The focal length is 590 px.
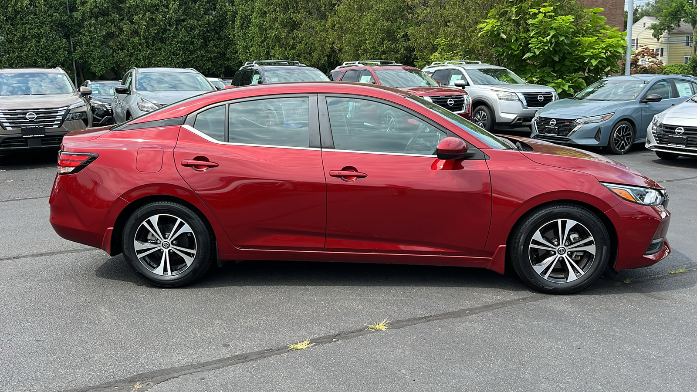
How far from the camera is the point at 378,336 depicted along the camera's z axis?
3783 mm

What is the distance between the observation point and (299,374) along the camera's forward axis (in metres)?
3.30

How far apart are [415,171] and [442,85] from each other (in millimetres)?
11432

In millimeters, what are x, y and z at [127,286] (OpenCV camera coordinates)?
(-1767, 728, 4695)

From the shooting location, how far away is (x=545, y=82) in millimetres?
17422

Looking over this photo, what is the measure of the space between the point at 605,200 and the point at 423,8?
22367 millimetres

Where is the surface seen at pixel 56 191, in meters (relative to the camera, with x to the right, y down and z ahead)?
(-2.32, -0.03, 4.66)

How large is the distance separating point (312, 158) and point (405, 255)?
1.02 metres

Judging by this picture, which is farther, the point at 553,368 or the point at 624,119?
the point at 624,119

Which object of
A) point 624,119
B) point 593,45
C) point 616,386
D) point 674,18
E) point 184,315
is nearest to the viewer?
point 616,386

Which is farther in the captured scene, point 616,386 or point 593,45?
point 593,45

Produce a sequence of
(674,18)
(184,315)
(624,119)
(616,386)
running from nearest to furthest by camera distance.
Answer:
1. (616,386)
2. (184,315)
3. (624,119)
4. (674,18)

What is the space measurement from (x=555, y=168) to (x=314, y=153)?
5.95 feet

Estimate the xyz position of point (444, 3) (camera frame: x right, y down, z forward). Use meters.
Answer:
(3.99, -8.04, 24.45)

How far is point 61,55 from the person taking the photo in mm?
40125

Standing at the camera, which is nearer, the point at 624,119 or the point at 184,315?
the point at 184,315

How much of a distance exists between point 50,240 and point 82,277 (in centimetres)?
138

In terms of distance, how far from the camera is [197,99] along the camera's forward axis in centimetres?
473

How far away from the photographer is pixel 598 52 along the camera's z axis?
55.2 ft

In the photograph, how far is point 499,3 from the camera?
18891mm

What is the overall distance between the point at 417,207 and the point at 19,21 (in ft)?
141

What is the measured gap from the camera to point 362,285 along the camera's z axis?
4.69 metres

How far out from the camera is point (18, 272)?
502 cm
